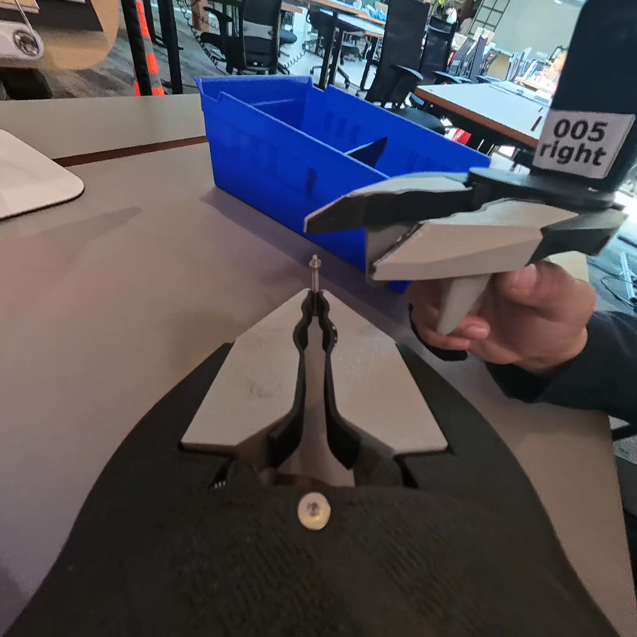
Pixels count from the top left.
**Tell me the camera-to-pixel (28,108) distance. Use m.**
0.35 m

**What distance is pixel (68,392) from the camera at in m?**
0.16 m

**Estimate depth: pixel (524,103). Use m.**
2.15 m

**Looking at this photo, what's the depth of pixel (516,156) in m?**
1.43 m

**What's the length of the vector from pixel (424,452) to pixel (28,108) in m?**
0.57 m

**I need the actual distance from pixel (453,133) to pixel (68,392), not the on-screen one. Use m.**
4.00 m

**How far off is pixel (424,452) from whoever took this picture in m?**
0.06 m

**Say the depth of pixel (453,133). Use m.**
3.12 m

